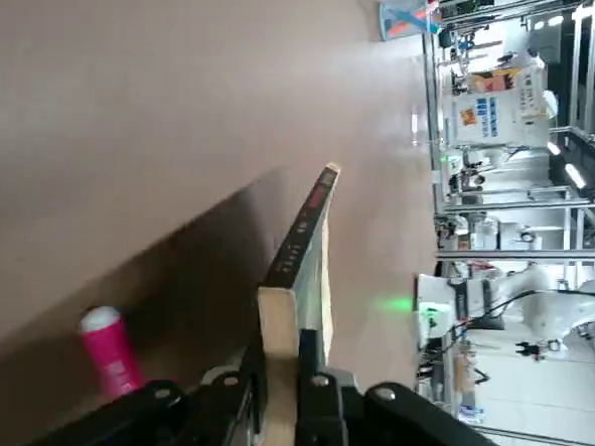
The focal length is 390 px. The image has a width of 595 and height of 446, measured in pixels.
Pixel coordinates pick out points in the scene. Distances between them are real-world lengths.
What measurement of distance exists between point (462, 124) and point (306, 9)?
961mm

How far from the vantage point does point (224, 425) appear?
0.283ft

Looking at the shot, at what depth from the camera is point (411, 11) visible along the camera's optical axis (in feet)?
2.667

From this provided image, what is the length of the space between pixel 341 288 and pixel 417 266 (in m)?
0.766

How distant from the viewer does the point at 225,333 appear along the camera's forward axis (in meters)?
0.280

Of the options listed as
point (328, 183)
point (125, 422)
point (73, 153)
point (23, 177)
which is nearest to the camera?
point (125, 422)

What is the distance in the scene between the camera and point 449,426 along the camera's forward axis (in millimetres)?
89

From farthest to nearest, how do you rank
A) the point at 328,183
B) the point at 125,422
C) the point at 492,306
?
1. the point at 492,306
2. the point at 328,183
3. the point at 125,422

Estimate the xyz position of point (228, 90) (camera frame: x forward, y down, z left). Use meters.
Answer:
(0.297, -0.101, 0.053)

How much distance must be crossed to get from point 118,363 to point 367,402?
13.6cm

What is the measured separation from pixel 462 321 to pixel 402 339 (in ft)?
0.929

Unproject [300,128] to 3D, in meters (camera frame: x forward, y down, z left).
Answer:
(0.420, -0.102, -0.003)

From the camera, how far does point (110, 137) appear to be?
0.199 meters

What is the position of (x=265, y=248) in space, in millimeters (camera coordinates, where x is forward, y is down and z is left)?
(340, 22, 28)

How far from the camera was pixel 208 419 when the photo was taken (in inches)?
3.45

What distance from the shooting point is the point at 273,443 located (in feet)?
0.441

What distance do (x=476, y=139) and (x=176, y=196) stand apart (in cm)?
120.9

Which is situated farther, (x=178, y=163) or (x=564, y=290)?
(x=564, y=290)

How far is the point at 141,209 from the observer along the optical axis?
21.5cm

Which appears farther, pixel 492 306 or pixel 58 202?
pixel 492 306

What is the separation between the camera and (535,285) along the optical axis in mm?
1039

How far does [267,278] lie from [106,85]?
0.463 ft

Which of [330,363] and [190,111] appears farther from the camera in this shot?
[330,363]
